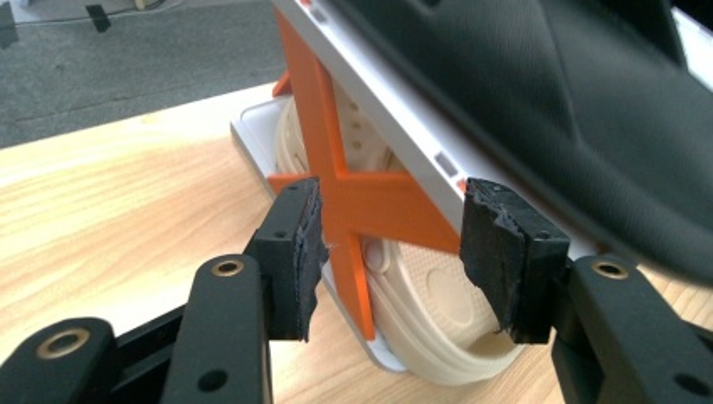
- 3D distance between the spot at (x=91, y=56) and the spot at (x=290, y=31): 1.304 metres.
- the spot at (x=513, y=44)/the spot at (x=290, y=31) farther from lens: The spot at (x=290, y=31).
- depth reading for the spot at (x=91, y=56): 1.130 metres.
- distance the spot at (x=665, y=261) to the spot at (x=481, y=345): 0.123 metres.
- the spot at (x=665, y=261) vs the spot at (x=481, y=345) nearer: The spot at (x=665, y=261).
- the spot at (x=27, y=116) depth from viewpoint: 0.978 metres.
